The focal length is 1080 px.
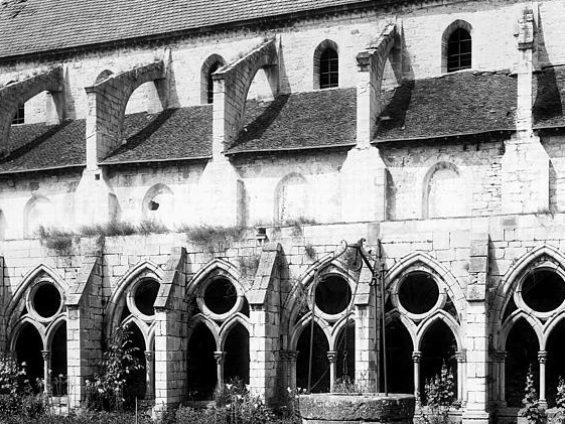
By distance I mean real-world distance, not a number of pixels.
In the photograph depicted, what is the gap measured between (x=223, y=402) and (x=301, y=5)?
14.6 metres

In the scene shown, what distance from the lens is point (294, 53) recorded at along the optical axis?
3314 cm

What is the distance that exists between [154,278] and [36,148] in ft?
36.0

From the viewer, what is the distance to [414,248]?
75.5ft

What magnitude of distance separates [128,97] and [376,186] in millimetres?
9150

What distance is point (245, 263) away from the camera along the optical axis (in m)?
24.5

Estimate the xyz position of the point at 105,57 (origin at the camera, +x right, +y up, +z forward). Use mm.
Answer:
(-5892, 5123, 35936)

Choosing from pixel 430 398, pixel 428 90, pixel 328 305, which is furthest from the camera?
pixel 428 90

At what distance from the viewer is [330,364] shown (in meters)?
23.1

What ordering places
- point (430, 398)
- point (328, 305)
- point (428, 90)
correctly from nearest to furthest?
point (430, 398)
point (328, 305)
point (428, 90)

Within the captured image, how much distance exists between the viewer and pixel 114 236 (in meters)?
25.9

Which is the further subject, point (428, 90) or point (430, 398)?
point (428, 90)

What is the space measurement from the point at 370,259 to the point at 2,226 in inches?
610

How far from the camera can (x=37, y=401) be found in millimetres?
24404

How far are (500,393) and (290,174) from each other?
1024 centimetres

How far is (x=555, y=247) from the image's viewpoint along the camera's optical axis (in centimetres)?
2185

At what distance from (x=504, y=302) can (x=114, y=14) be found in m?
20.2

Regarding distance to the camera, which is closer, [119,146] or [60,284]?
[60,284]

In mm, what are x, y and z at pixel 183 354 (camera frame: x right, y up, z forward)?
(-2275, -3273, 24985)

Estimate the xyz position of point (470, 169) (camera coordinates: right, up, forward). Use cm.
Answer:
(489, 110, 2824)

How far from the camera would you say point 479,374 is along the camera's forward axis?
71.2ft

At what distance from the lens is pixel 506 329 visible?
873 inches

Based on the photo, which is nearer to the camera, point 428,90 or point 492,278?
point 492,278
